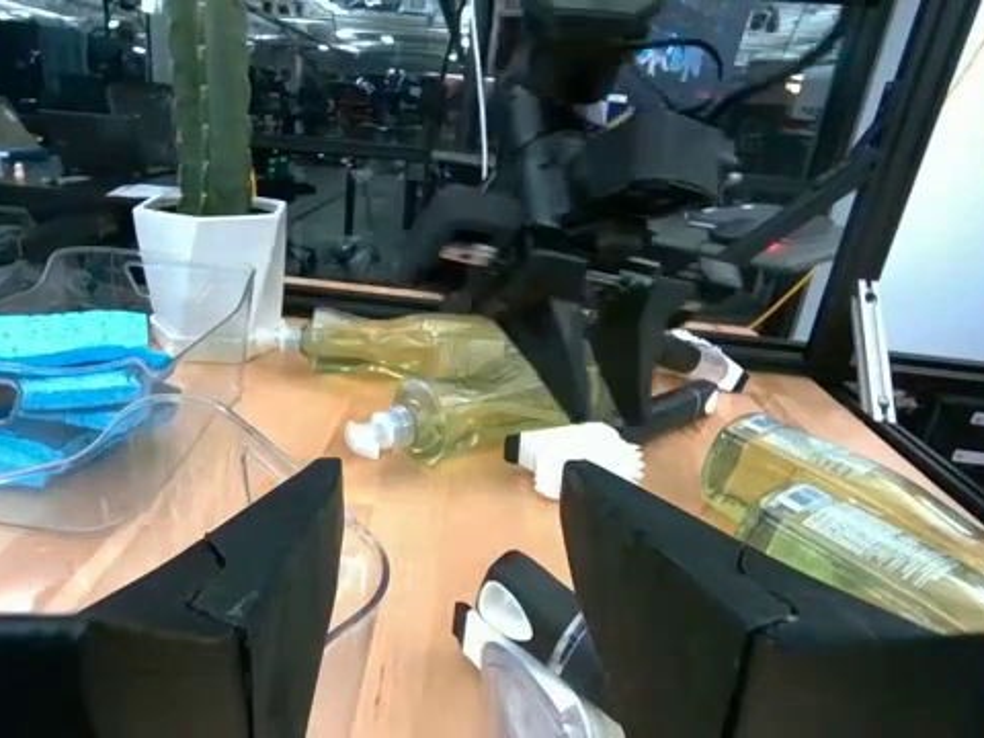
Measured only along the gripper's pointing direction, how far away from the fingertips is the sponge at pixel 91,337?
297 millimeters along the approach axis.

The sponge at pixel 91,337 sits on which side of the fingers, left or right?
I'd say left.

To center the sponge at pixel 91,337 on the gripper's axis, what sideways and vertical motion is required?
Go 200 millimeters to the left and 63 millimeters down.

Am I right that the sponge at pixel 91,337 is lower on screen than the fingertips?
No.

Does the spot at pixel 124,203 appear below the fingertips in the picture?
No.

